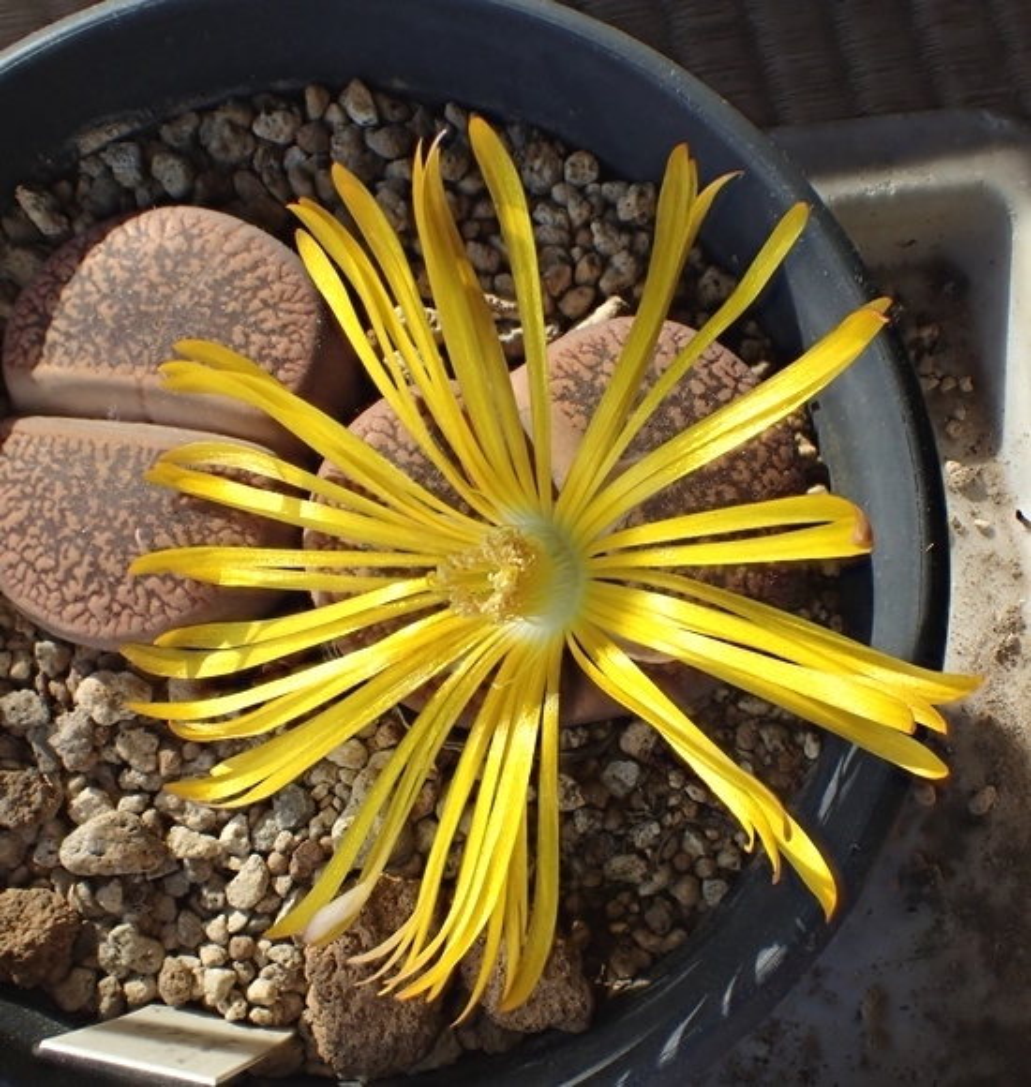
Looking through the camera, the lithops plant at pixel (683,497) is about 13.8 cm away.
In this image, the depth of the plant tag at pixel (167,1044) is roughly 14.2 cm.
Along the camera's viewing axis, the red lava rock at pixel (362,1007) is 14.5 cm out.
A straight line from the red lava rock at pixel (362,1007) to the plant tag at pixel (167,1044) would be 1.4 cm long.
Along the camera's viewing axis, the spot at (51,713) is 15.3 cm out.
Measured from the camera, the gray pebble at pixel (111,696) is 15.0 cm away.
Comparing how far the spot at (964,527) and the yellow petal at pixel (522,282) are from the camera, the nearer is the yellow petal at pixel (522,282).
